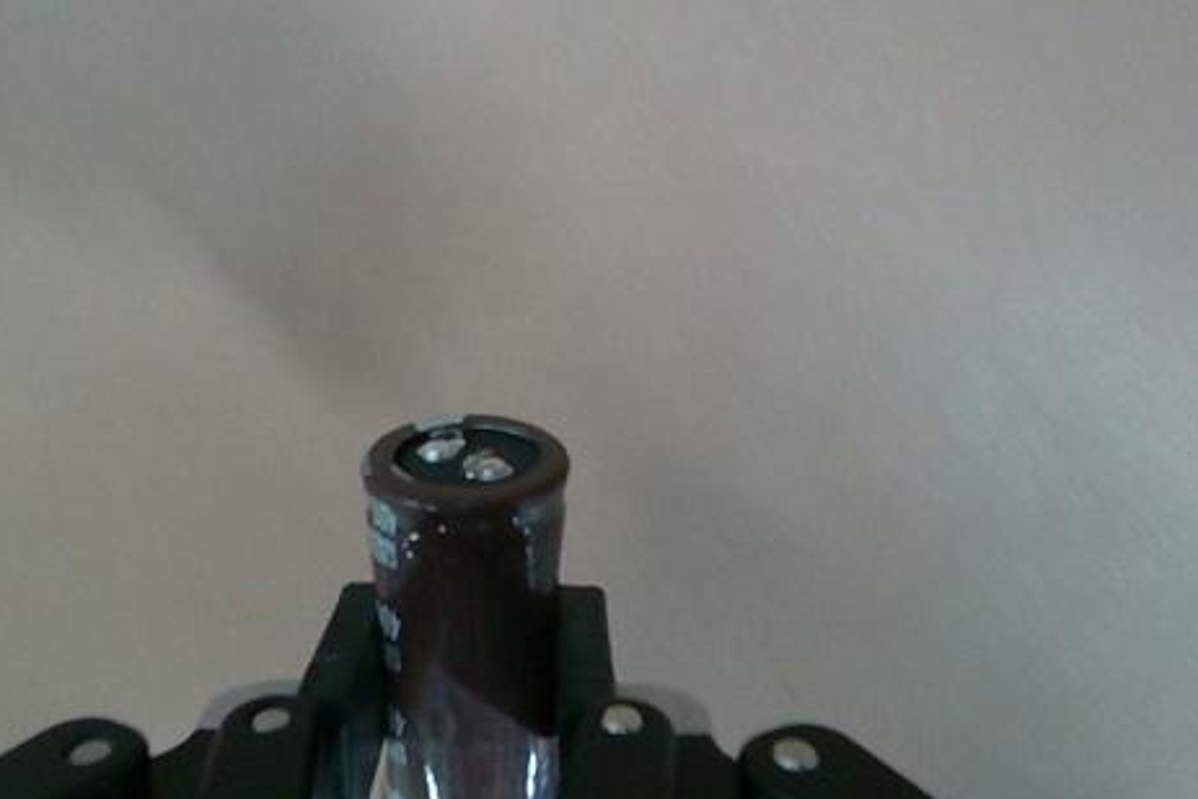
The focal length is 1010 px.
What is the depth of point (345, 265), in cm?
25.3
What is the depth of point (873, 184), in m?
0.234
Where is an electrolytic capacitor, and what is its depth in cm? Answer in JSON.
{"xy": [469, 627], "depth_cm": 13.7}
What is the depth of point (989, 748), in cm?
26.7
